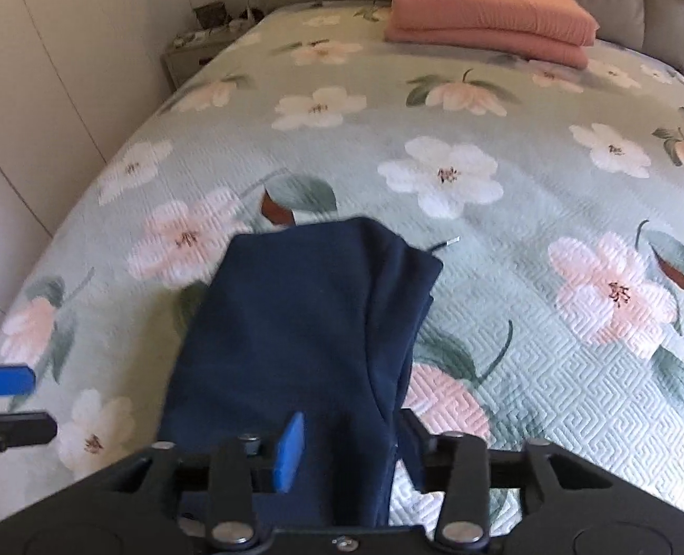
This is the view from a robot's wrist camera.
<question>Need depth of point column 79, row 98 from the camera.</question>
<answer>Its depth is about 1.295 meters.</answer>
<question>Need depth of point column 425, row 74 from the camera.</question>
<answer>Its depth is about 0.748 meters.</answer>
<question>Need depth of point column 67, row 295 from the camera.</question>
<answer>Its depth is about 0.512 meters.</answer>
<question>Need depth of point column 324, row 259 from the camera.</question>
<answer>Its depth is about 0.435 meters.</answer>
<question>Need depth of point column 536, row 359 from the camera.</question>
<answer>Its depth is about 0.347 meters.</answer>
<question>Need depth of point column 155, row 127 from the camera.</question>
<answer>Its depth is about 0.765 meters.</answer>
